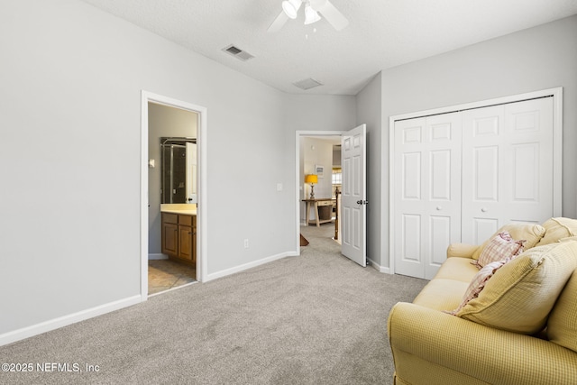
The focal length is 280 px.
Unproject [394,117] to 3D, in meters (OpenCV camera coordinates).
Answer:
(1.39, -0.98, 3.63)

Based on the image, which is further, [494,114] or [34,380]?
[494,114]

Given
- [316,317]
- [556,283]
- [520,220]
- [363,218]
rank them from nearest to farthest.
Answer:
[556,283], [316,317], [520,220], [363,218]

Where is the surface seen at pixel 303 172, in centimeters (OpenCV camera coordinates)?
(46, -61, 853)

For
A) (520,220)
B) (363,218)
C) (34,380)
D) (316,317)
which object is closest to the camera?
(34,380)

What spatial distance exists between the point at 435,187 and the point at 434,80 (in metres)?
1.29

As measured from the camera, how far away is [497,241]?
7.17ft

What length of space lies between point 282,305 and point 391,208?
1.97 meters

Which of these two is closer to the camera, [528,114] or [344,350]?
[344,350]

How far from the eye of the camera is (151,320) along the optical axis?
2.34m

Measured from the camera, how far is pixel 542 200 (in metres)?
2.69

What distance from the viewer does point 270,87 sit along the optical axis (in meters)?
4.31

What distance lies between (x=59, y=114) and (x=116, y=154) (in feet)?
1.65

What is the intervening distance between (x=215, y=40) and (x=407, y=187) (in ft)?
9.40

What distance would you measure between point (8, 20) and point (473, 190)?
4.38 meters

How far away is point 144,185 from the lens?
2779mm

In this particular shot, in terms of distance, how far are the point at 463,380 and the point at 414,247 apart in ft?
8.71

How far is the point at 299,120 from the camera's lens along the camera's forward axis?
4.66 meters

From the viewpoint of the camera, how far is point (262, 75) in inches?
153

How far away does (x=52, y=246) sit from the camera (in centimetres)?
219

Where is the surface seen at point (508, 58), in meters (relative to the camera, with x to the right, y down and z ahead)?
(2.27, -1.39, 2.87)

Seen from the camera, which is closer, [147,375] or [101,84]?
[147,375]

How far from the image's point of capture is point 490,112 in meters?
2.96
